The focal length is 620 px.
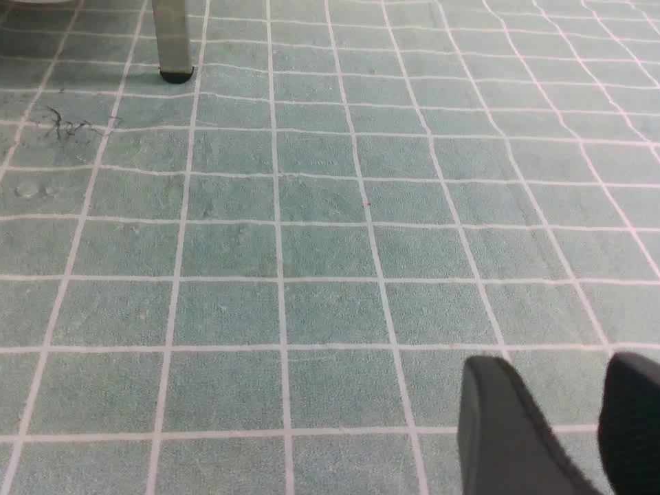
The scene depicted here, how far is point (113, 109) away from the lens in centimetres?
36.0

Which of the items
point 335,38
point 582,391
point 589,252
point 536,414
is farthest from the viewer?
point 335,38

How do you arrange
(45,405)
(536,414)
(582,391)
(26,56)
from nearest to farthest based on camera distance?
(536,414) < (45,405) < (582,391) < (26,56)

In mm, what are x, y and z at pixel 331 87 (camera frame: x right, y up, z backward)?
(1, 104, -407)

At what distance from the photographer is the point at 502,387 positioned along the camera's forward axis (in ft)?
0.335

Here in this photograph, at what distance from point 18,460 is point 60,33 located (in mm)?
314

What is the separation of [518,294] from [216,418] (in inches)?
5.85

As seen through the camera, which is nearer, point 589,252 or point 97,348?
point 97,348

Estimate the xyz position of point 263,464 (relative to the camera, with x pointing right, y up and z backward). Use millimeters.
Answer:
(-23, -75, -215)

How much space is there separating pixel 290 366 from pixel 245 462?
0.043 metres

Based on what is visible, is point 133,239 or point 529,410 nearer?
point 529,410

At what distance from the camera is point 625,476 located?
116 millimetres

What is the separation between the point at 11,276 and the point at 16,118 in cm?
12.4

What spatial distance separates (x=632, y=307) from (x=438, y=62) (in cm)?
22.9

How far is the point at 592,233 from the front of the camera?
32.9 centimetres

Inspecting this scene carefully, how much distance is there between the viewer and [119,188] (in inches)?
12.22

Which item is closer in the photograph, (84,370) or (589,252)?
(84,370)

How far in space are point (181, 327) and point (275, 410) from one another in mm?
54

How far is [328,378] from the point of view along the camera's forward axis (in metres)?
0.245

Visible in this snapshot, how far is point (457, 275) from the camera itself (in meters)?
0.295

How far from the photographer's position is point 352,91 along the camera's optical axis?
1.333 ft

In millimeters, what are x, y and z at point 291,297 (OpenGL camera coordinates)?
(-17, -22, -273)

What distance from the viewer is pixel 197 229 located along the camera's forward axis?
296 millimetres
